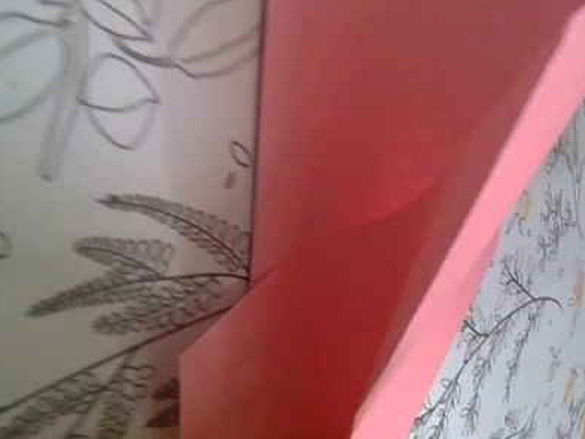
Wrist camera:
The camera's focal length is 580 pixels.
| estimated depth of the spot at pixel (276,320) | 85 mm |
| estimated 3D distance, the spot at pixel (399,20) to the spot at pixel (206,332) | 48 mm |
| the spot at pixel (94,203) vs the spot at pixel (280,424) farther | the spot at pixel (280,424) |
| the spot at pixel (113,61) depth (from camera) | 65 mm |
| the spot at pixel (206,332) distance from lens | 79 mm |
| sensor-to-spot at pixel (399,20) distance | 75 mm |
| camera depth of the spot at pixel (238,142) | 80 mm |
